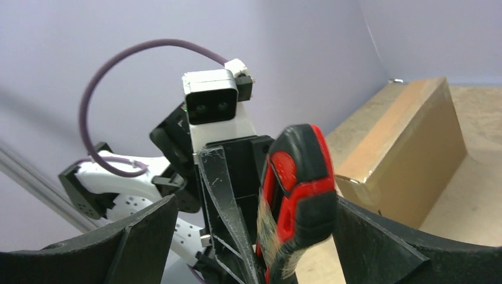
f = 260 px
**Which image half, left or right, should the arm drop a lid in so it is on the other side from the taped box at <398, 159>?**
Left

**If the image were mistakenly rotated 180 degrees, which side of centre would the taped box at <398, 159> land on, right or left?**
Left

